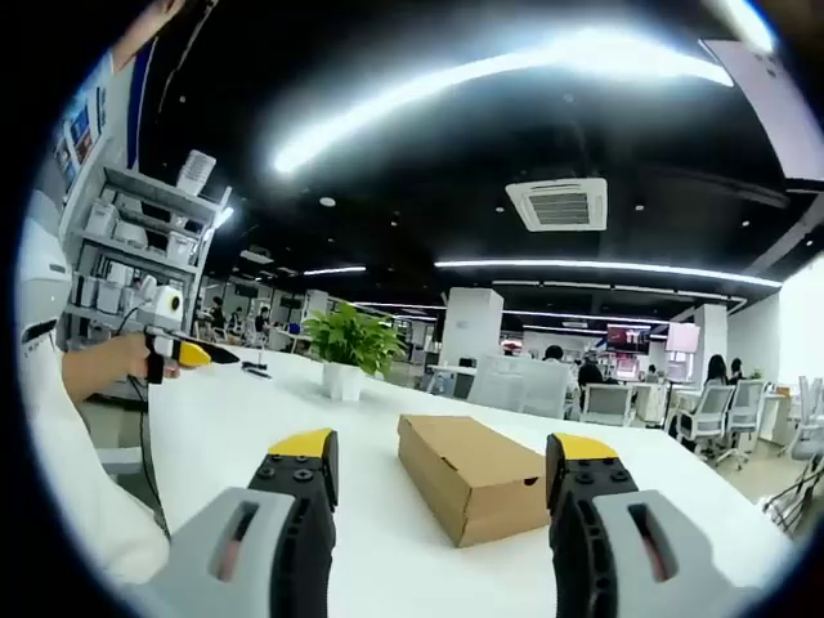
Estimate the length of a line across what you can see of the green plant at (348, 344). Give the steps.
Physical span ≈ 18.2 cm
Edges: (340, 363), (363, 314)
Span in pixels = sqrt((363 - 340)^2 + (363 - 314)^2) = 54 px
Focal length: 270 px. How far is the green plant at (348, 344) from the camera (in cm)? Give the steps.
Distance = focal length * physical span / span in pixels = 270 * 18.2 / 54 = 91.0 cm
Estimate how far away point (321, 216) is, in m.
3.582
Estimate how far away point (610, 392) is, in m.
1.886
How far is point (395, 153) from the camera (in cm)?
227.2
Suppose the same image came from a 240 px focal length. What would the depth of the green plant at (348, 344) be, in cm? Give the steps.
Distance = focal length * physical span / span in pixels = 240 * 18.2 / 54 = 80.9 cm
